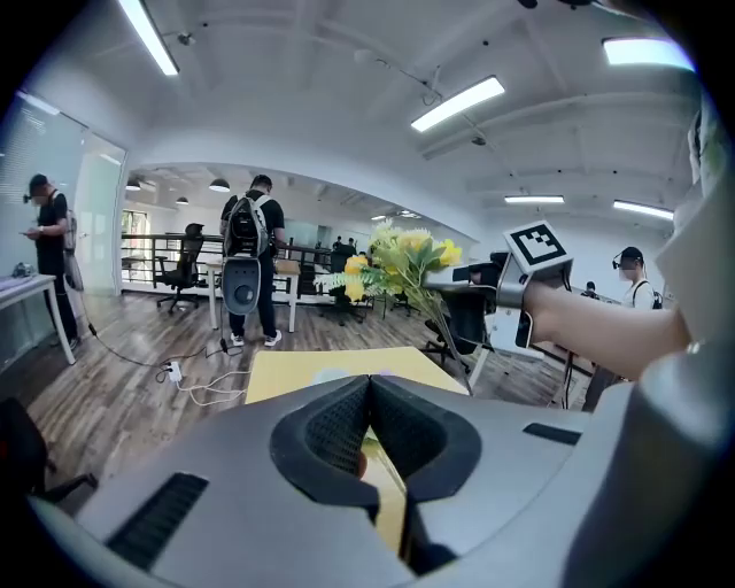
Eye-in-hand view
distance from camera to pixel 462,200 ... 4.44 m
pixel 510,304 depth (from camera) ... 0.16 m
farther item, pixel 320,153 vs pixel 486,379 ... pixel 320,153
distance from pixel 486,379 to pixel 469,286 ... 2.51 m
distance from camera to pixel 389,153 ... 3.15 m
z offset pixel 464,351 from pixel 469,286 ... 1.59 m
pixel 389,153–pixel 464,351 distance ... 3.97 m
